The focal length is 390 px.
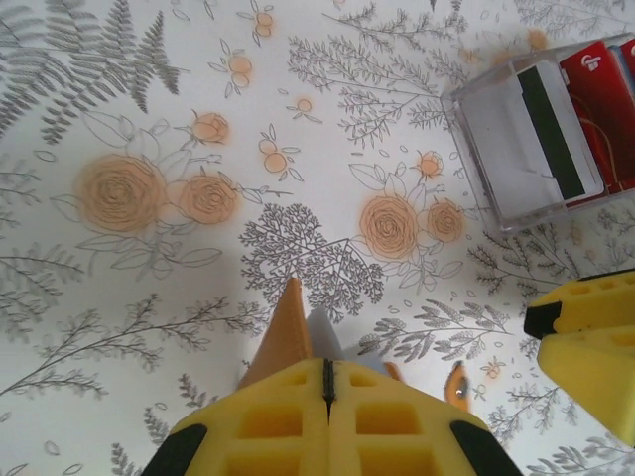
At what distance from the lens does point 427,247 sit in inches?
9.49

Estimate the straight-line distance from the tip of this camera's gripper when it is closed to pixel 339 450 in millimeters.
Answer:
38

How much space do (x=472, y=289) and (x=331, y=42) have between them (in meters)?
0.183

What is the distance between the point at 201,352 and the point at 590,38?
419mm

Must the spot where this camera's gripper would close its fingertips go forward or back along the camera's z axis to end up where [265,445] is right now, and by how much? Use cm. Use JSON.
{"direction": "back", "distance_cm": 3.6}

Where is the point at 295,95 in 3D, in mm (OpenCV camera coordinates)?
(-15, -85, 230)

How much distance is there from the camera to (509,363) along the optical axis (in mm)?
246

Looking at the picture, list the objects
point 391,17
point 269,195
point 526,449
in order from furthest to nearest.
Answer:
point 391,17 → point 526,449 → point 269,195

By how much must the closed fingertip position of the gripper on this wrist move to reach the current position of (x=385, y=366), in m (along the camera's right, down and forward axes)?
(0.034, 0.037, 0.122)

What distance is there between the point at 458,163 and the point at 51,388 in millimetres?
259

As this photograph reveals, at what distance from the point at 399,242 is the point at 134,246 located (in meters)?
0.146

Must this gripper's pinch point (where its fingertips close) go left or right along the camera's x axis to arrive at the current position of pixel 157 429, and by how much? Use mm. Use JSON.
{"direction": "left", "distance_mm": 75}

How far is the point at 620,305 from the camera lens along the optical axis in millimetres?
176

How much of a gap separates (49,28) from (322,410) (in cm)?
22.6

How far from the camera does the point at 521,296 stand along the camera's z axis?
0.853 ft

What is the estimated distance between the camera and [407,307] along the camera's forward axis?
228mm

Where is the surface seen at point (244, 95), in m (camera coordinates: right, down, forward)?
(-0.043, -0.081, 0.219)

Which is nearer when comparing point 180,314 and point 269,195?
point 180,314

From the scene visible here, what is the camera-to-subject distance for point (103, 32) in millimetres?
199

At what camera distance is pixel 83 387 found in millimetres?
165

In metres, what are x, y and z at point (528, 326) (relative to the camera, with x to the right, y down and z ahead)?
(0.104, 0.044, 0.192)

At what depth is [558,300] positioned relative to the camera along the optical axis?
0.186 m

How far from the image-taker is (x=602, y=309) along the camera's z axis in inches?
7.04

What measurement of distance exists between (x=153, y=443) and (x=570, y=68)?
316 mm

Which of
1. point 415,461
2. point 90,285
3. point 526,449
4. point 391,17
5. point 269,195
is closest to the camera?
point 415,461

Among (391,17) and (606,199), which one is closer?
(606,199)

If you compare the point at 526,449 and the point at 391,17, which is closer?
the point at 526,449
